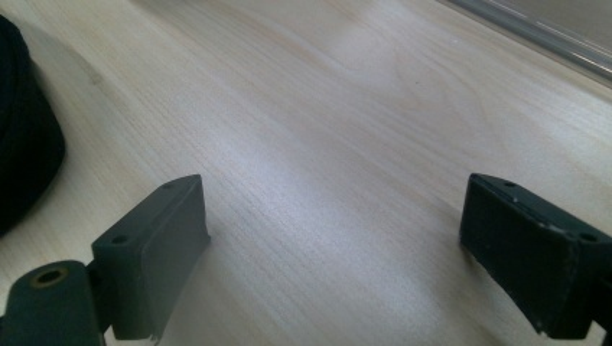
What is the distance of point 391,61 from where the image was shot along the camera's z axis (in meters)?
0.138

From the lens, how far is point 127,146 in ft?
0.389

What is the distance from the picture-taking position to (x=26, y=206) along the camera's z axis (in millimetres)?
106

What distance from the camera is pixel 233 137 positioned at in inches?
4.70

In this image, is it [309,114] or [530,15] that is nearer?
[309,114]

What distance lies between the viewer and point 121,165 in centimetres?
11.4

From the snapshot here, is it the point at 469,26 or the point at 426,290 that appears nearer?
the point at 426,290

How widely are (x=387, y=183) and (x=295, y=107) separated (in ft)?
0.156

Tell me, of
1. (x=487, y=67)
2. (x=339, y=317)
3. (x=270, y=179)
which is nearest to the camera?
(x=339, y=317)

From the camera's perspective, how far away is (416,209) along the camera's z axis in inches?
4.13

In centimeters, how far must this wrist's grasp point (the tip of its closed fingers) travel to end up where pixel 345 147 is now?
1.8

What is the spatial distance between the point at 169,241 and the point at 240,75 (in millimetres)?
87

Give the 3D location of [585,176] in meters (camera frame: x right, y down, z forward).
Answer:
(0.099, 0.001, 0.110)

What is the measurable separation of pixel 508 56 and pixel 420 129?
0.060 meters

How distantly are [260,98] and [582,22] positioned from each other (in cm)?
15.4

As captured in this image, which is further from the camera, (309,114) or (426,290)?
(309,114)

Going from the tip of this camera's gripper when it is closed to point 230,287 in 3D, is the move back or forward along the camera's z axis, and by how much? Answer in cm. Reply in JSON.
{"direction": "back", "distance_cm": 1.9}

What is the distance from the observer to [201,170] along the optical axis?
0.370 feet

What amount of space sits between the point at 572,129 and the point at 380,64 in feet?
0.257

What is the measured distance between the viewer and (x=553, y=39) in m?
0.142

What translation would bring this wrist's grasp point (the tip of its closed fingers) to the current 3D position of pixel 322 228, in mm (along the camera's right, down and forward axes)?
(-3, 12, -10)

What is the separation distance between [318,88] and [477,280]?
0.090 m

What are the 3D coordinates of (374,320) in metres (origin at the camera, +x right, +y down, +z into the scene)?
(0.020, 0.042, 0.089)

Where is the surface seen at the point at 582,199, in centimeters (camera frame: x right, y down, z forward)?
(9.4, 0.9, 10.6)

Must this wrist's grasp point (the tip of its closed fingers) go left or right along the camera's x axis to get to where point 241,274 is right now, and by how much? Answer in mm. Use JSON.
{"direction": "left", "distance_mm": 28}

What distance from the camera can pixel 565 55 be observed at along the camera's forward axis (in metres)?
0.138

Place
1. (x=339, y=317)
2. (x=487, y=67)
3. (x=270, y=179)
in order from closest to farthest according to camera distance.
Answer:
1. (x=339, y=317)
2. (x=270, y=179)
3. (x=487, y=67)
